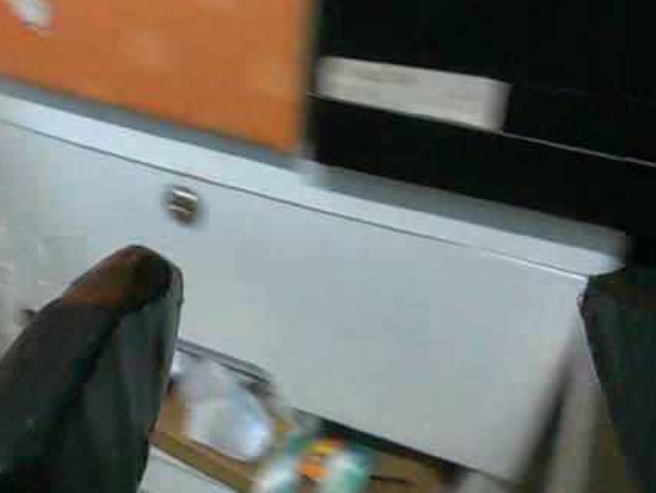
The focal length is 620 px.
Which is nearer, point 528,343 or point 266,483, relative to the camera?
point 528,343

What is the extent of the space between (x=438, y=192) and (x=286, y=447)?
0.734ft

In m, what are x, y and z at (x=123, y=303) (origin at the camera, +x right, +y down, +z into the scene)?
(-0.025, 0.007, 0.075)

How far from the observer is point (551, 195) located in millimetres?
261

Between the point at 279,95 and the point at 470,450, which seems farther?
the point at 470,450

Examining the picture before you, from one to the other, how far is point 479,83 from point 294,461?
287mm

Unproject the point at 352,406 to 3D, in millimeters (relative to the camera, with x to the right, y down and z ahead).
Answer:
(15, 100, 386)

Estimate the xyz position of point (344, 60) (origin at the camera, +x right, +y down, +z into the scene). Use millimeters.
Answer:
(7, -77, 262)

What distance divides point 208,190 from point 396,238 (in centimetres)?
10.5

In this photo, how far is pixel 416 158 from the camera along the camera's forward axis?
0.274m

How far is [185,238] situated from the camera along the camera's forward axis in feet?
1.177

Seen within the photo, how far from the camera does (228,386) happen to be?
414 mm

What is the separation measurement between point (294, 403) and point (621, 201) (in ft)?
0.793

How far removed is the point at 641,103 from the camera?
0.738 feet

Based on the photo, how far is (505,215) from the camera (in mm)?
284

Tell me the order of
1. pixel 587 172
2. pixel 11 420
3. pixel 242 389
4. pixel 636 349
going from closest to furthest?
pixel 11 420, pixel 636 349, pixel 587 172, pixel 242 389

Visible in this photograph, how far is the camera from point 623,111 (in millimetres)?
229

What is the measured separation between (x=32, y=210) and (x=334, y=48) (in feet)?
0.736

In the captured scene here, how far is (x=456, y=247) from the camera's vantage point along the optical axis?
0.303 m

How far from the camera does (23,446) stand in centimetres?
5.6

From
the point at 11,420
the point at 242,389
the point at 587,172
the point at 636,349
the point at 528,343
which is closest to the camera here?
the point at 11,420

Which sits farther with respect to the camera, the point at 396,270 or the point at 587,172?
the point at 396,270

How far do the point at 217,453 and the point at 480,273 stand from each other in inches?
9.91
